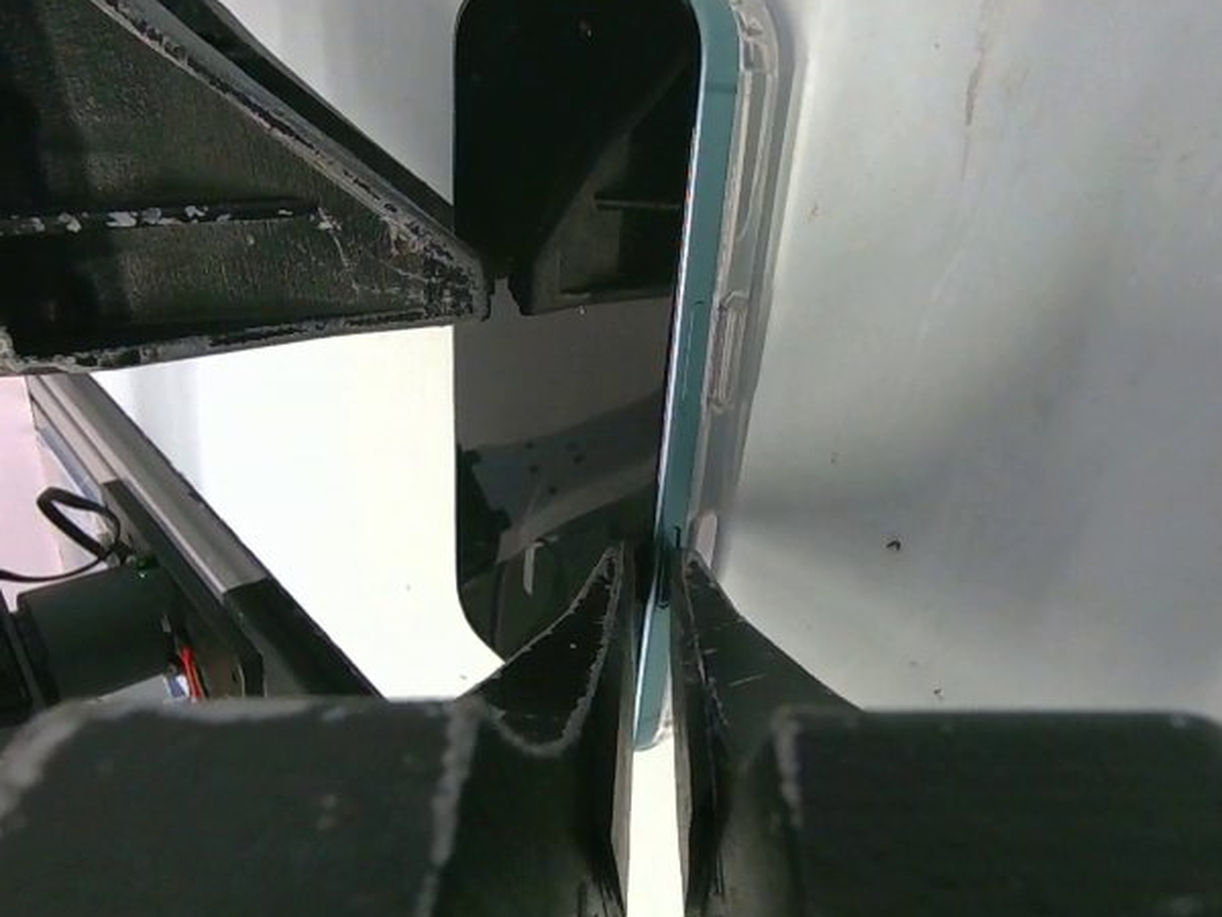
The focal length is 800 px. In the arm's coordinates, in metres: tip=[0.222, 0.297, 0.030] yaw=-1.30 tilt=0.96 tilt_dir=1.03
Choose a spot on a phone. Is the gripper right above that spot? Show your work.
Phone: pixel (614, 168)
Spot straight below the gripper: (654, 563)
Offset right in the picture ≈ -0.005 m
Offset up in the picture ≈ 0.070 m
Picture right, in the arm's axes = (cos(yaw), sin(yaw)) = (cos(-1.30), sin(-1.30)) = (0.267, -0.964)
Picture up, in the arm's axes = (-sin(yaw), cos(yaw)) = (0.964, 0.267)
Move = offset right × picture right + offset up × picture up = -0.005 × (0.267, -0.964) + 0.070 × (0.964, 0.267) = (0.066, 0.024) m
New position = tip + move = (0.222, 0.297) + (0.066, 0.024) = (0.288, 0.321) m
Length of the move = √(0.066² + 0.024²) = 0.070 m
Lined up (within 0.02 m)? 0.070 ≥ 0.02, so no
